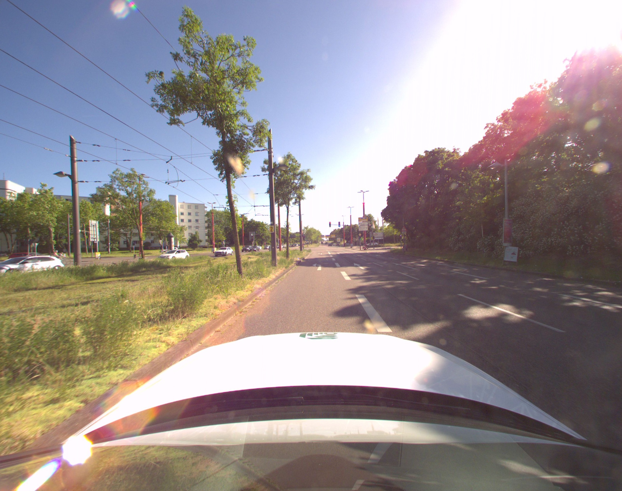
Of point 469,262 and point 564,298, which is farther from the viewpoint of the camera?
point 469,262

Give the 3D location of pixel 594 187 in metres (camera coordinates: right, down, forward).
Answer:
(16.15, -3.26, 13.47)

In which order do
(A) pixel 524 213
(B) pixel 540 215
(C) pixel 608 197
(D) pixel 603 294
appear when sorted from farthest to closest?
(A) pixel 524 213 → (B) pixel 540 215 → (C) pixel 608 197 → (D) pixel 603 294

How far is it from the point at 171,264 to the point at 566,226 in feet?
84.2

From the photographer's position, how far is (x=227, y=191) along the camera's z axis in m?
7.93

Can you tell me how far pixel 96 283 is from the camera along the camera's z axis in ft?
27.5

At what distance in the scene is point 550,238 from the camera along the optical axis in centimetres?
1456

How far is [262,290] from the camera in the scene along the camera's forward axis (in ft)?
24.6

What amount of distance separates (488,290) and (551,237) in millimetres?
11132

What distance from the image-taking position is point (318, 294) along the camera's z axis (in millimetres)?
7147

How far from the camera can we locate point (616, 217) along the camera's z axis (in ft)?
39.9

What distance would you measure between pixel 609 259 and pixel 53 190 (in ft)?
238

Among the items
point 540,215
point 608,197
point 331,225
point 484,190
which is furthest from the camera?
point 331,225

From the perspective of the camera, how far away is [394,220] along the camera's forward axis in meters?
40.2

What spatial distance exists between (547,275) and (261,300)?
12588 mm

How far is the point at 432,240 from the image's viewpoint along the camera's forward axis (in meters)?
30.6

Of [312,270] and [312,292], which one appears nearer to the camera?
[312,292]

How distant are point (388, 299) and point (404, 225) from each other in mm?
32506

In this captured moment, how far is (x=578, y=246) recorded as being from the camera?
1271cm

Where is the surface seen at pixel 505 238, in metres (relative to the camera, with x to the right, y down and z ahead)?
(11.16, -0.33, 13.62)

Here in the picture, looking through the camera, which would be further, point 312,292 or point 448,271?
point 448,271

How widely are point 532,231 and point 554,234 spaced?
6.28 feet

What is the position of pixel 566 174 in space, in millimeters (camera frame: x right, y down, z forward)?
(15604, -4280, 14434)
